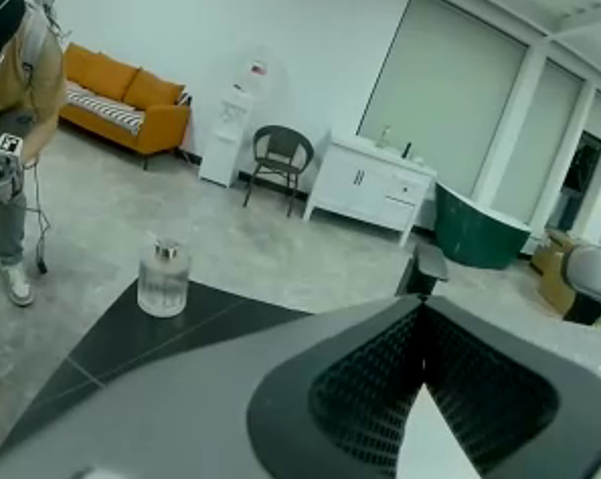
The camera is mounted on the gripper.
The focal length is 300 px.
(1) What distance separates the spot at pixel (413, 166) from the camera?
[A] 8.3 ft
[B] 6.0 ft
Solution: [A] 8.3 ft
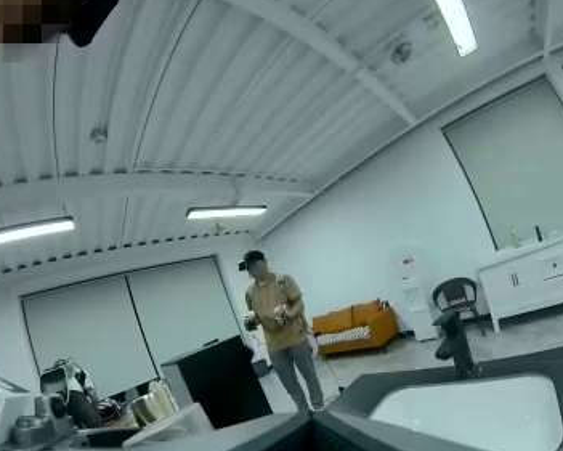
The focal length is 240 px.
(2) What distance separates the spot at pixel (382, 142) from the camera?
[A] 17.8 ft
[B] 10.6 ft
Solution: [B] 10.6 ft
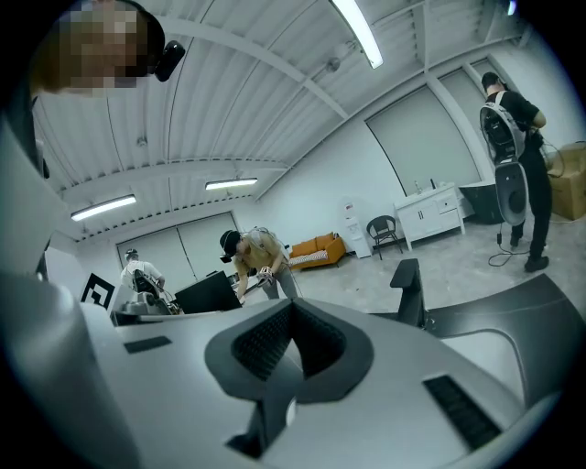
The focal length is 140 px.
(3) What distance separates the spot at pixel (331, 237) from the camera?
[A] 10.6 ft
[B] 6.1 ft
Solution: [A] 10.6 ft
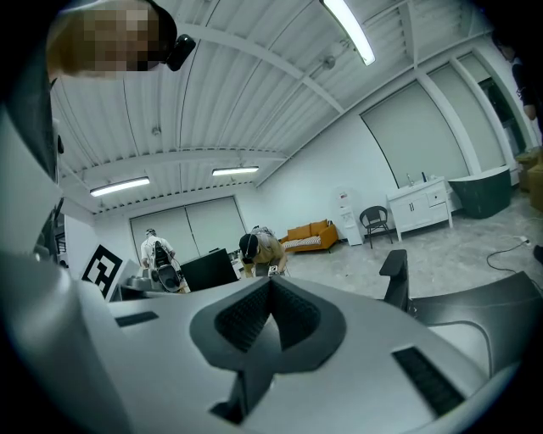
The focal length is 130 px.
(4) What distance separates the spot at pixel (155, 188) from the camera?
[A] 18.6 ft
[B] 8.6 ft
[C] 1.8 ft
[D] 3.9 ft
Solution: [B] 8.6 ft
